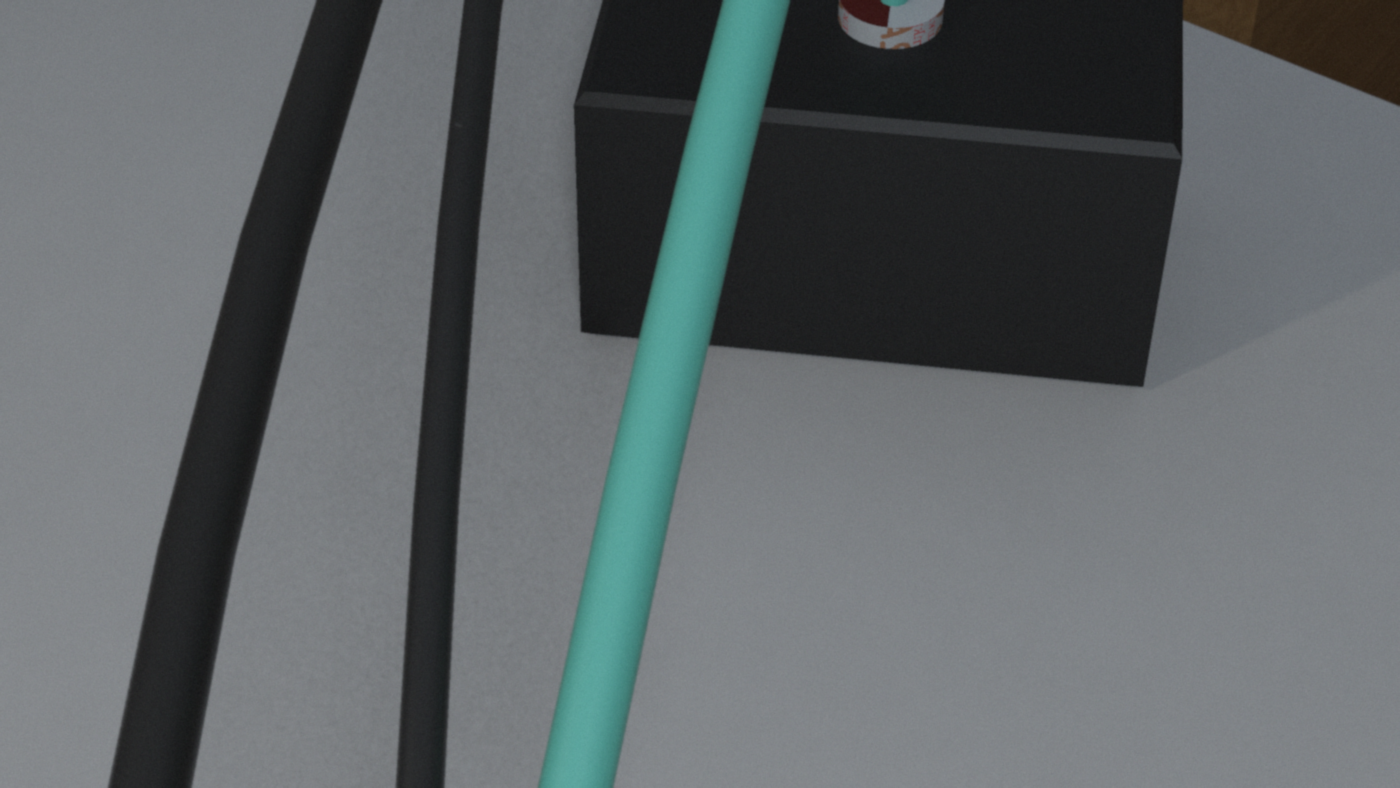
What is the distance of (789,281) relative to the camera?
20.85 inches

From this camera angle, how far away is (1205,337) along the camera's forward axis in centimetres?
55.0

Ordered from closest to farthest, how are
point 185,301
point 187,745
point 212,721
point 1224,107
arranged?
point 187,745, point 212,721, point 185,301, point 1224,107

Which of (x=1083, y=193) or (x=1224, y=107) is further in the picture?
(x=1224, y=107)

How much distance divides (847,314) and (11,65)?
0.215m

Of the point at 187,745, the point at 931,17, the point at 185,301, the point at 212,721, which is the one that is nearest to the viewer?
the point at 187,745

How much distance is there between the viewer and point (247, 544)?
0.506 meters

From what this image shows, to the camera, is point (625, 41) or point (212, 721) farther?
point (625, 41)

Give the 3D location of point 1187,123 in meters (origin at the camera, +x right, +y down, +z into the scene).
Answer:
(0.111, -0.062, 0.602)

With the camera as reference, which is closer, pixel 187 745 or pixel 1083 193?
pixel 187 745

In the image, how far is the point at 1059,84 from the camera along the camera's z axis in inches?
20.02

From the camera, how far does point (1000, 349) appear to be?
53.5 cm

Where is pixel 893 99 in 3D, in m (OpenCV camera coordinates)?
(0.037, -0.056, 0.505)

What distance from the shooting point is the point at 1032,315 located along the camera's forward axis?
527 millimetres

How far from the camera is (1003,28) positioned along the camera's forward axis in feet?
1.711

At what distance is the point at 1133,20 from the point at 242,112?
20.6cm

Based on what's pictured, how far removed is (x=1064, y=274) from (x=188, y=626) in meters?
0.330

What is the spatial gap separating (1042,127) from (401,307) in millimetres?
143

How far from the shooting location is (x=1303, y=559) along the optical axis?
505 mm

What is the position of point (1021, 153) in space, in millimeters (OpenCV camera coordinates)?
(61, -45, 500)

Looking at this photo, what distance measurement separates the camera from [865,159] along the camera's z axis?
50.6cm

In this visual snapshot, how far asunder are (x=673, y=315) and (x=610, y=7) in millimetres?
316

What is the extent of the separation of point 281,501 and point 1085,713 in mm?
160
